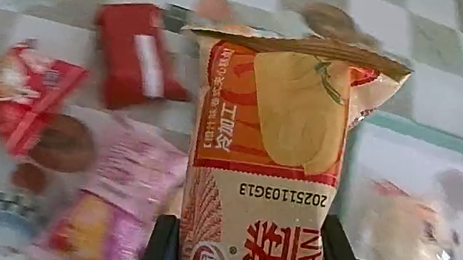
To check whether a tray fits between them, you run a ruler from the pink packet near (117, 196) toward the orange Swiss-roll packet near (271, 196). Which way in the picture does it point, left or right?
1: right
2: left
Answer:
1
When the red box near (139, 64) is dragged toward the photo's centre, which side of it trails, left or right?
1: left
2: right
Answer:
1
If I tell someone to run a cable straight from the camera to one object, which needs less cable, the orange Swiss-roll packet near (271, 196) or the pink packet near (117, 196)?
1: the orange Swiss-roll packet
2: the pink packet
Answer:
1
Suppose the pink packet near (117, 196) and the orange Swiss-roll packet near (271, 196) swapped positions. From the camera's view, which side of the orange Swiss-roll packet near (271, 196) would the pink packet near (117, 196) sit on, right or left?
1: right
2: left
Answer:
1
If a torch held at the camera lights two identical objects, which ends up lit more strongly, the pink packet near (117, 196) or the orange Swiss-roll packet near (271, 196)?
1: the pink packet
2: the orange Swiss-roll packet
Answer:
2
